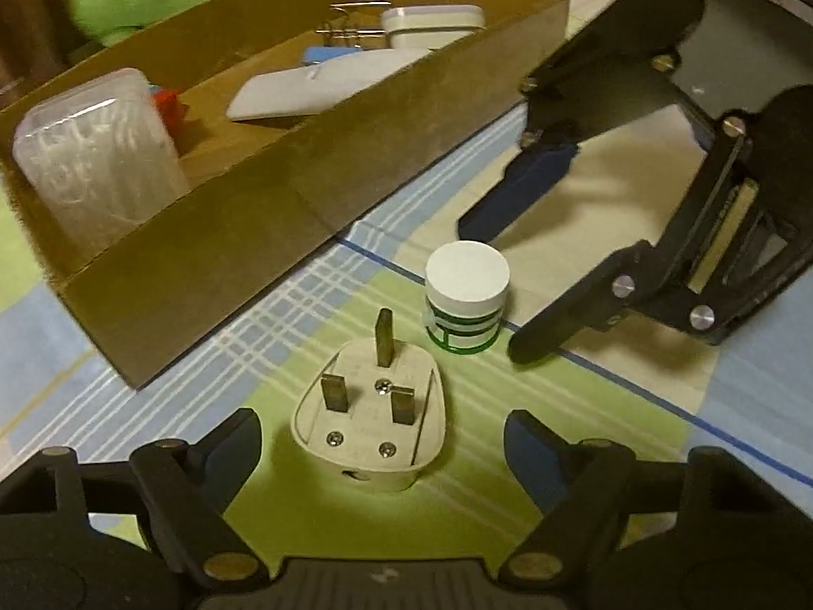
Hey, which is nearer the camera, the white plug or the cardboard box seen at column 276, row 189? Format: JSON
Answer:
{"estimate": "white plug"}
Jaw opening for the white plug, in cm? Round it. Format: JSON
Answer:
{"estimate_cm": 5}
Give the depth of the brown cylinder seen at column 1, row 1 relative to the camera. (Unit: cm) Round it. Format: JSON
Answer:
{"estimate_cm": 30}
